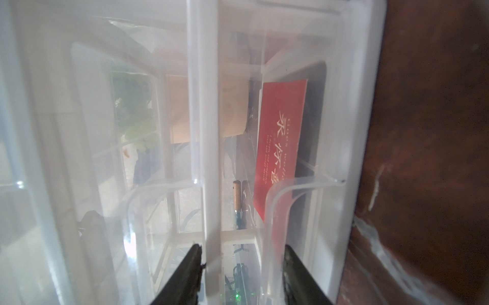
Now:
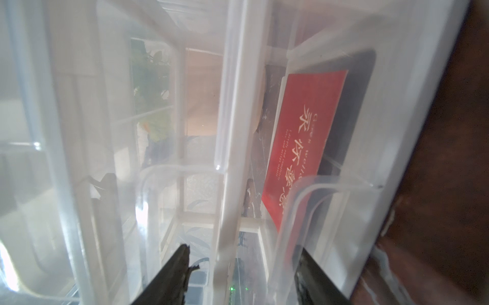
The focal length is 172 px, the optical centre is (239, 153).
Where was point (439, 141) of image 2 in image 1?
moved
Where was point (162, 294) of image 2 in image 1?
on the gripper
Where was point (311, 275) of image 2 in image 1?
on the gripper
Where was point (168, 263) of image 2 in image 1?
on the gripper
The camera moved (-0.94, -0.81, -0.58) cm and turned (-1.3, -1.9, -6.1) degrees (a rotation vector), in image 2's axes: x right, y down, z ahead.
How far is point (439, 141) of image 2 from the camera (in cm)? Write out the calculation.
In image 1: it moved, so can't triangulate
Depth ≈ 6.2 cm
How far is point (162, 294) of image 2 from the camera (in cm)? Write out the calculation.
In image 1: it moves with the camera, so can't triangulate
Depth ≈ 6.4 cm
